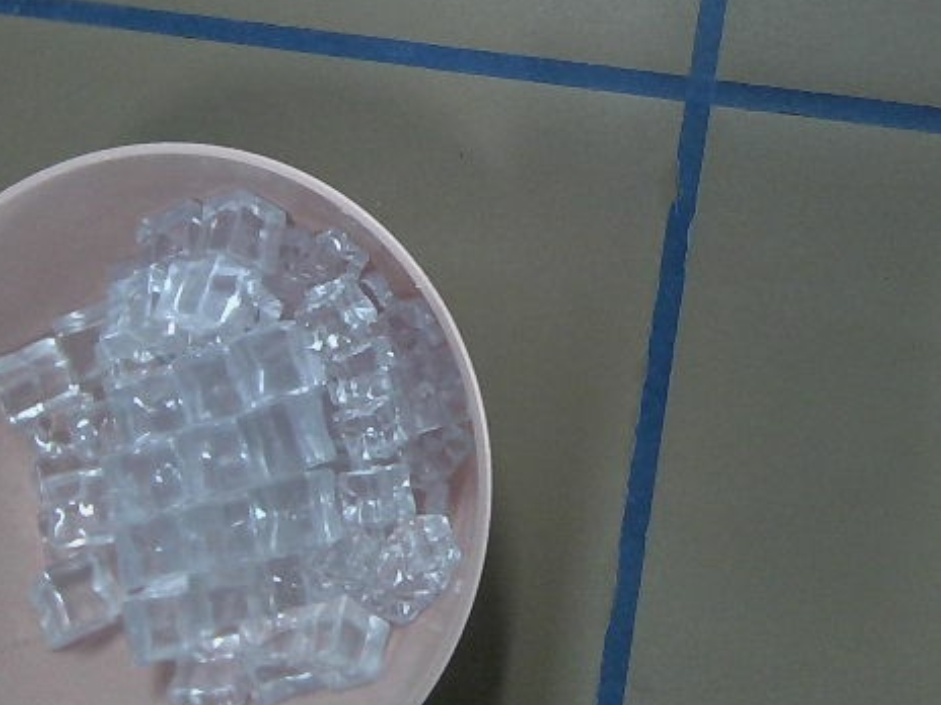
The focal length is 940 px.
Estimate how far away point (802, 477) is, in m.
0.352
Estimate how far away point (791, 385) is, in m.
0.355
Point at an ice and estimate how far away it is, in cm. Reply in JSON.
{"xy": [74, 594], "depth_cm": 32.4}
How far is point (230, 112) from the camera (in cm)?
38.7
